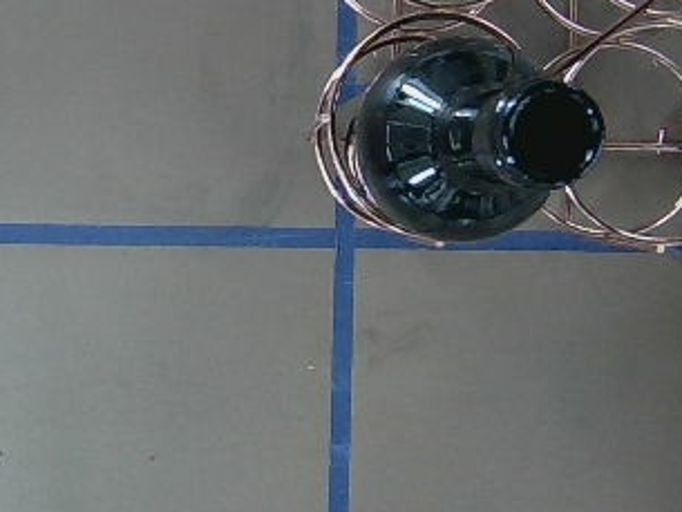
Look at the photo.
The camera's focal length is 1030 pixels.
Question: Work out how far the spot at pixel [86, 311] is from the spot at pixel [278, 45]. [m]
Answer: 0.160 m

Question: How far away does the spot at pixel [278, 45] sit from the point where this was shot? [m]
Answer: 0.499 m

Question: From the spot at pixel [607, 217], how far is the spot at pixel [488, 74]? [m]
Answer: 0.205 m

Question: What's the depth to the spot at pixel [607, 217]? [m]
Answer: 0.519 m

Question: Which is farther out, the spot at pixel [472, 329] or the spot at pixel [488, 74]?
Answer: the spot at pixel [472, 329]

